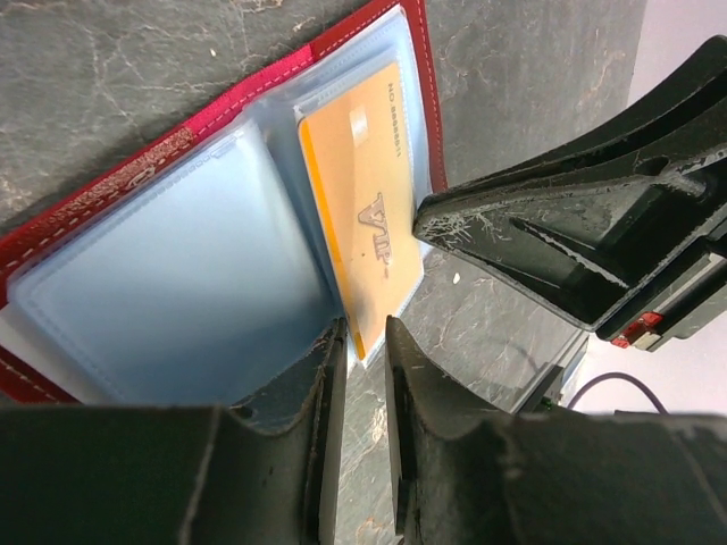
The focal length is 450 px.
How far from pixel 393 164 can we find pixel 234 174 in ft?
0.207

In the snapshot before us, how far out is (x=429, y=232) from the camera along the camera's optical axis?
17.1cm

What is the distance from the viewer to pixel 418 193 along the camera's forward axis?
0.175 metres

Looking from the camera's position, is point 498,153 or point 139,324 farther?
point 498,153

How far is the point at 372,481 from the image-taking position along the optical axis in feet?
0.693

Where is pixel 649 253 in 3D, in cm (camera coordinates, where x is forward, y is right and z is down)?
(15.6, 9.9, -0.7)

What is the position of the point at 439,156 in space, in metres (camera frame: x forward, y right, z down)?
(0.193, 0.030, -0.051)

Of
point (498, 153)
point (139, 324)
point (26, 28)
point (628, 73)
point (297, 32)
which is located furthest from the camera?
point (628, 73)

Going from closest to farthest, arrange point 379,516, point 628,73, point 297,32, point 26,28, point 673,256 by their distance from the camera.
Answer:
point 26,28 < point 297,32 < point 673,256 < point 379,516 < point 628,73

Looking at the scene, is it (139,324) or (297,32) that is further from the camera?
(297,32)

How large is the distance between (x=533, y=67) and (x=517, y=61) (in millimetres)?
29

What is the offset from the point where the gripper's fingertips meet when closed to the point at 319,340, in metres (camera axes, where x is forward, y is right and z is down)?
(-0.027, -0.012, -0.001)

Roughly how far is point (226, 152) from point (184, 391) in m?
0.058

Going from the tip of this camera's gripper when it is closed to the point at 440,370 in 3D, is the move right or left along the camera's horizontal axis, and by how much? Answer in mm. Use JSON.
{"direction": "right", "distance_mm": 18}

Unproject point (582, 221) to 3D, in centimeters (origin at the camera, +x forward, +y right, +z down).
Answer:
(16.2, 7.7, -1.9)

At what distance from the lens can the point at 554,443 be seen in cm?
3.3

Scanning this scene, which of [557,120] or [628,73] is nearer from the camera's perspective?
[557,120]

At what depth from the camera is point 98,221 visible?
87 millimetres

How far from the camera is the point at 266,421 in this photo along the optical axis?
0.225 ft

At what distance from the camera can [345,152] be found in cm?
12.8

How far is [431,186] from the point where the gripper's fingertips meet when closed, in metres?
0.076

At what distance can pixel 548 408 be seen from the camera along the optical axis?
1.452 feet

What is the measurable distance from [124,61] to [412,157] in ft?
0.326

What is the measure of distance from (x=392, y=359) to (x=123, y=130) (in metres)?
0.078

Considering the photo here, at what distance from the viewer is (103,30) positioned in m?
0.084

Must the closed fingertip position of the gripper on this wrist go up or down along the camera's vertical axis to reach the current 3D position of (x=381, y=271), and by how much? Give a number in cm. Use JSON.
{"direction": "up", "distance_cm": 2.0}

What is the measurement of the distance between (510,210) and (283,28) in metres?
0.096
